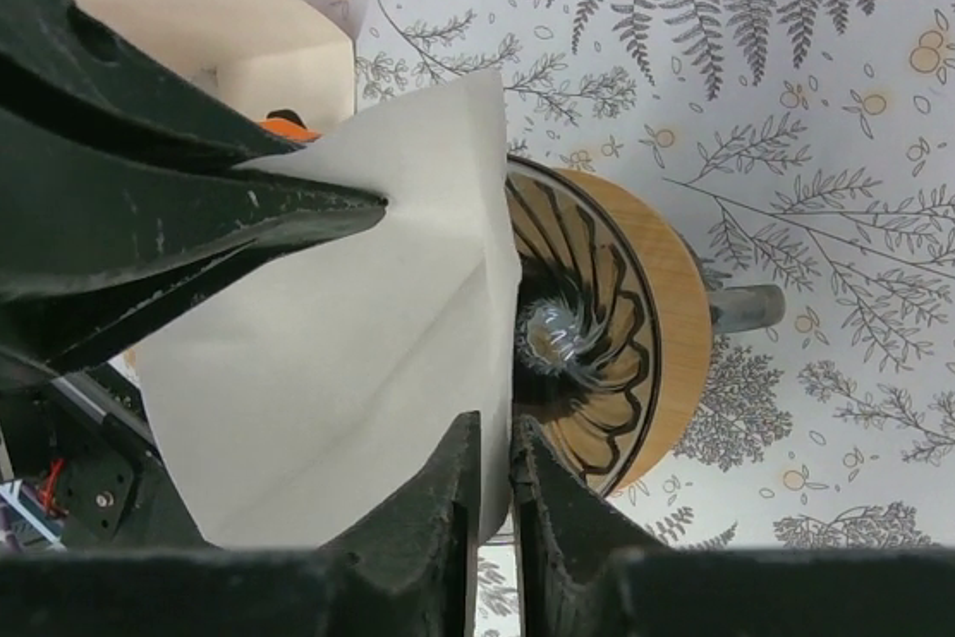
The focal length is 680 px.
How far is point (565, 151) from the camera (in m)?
0.337
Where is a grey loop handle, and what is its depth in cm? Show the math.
Location: (749, 306)
Edges: (744, 288), (750, 328)
Size in pixels = √((750 - 744)² + (328 - 288)²) = 40 px
Real size ≈ 1.5 cm
Distance = focal length · real size / size in pixels = 680 · 1.5 / 40 = 25.5 cm
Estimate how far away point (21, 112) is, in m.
0.083
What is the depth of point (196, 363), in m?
0.175
